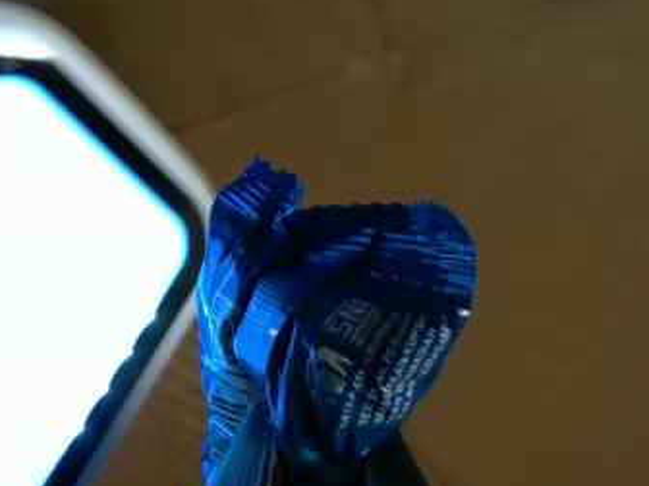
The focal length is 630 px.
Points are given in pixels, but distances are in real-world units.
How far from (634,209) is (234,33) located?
15.4cm

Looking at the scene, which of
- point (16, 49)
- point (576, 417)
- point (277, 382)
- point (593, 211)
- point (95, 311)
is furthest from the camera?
point (576, 417)

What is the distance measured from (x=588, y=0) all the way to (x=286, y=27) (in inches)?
3.37

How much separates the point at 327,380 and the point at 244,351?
0.058 feet

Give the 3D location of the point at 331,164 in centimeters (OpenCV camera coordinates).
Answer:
(0.3, -3.0, 23.5)

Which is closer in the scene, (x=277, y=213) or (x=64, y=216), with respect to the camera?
(x=277, y=213)

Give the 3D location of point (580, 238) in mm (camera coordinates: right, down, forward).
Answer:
(99, -2, 244)

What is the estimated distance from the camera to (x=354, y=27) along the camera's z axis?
18.4 cm

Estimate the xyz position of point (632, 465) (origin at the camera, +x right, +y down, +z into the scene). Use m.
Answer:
(0.204, 0.148, 0.423)

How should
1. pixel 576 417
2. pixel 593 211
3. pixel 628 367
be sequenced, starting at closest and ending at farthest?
pixel 593 211, pixel 628 367, pixel 576 417

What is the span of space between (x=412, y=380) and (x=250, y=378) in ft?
0.08

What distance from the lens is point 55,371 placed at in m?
0.13

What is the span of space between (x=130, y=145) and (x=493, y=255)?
0.17m

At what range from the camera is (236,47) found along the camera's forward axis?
197mm

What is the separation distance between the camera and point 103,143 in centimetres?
12.7

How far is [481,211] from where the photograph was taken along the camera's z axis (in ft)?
0.79

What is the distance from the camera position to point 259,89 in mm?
210

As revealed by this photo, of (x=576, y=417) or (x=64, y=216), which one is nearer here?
(x=64, y=216)

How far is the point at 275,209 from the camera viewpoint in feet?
0.33

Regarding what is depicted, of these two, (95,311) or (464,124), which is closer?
(95,311)

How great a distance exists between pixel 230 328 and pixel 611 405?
1.062ft

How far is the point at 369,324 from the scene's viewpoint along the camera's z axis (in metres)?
0.09

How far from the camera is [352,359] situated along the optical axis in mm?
83
